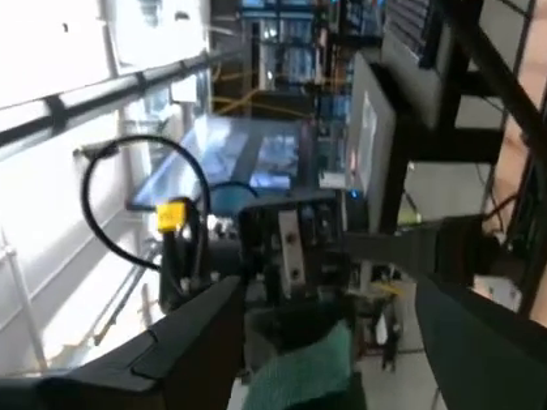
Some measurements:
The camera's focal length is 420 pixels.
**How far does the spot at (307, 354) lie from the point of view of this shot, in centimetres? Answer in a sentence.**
From where the picture was taken, the spot at (307, 354) is about 20.9 centimetres away.

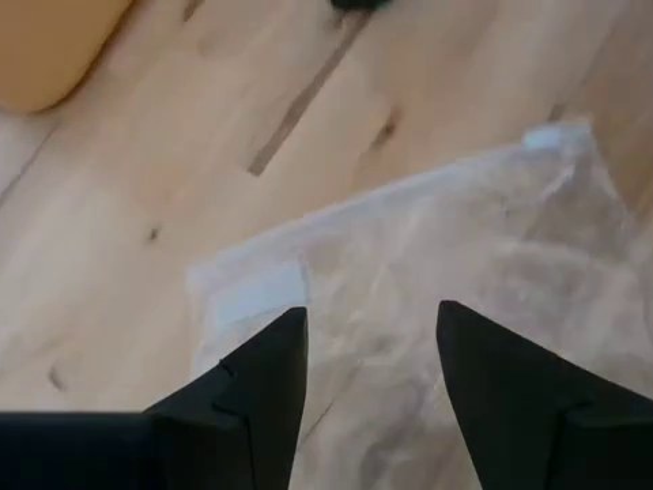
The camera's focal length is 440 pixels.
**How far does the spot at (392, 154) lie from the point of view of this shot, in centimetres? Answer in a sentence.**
From where the picture was taken, the spot at (392, 154) is about 22.2 centimetres away.

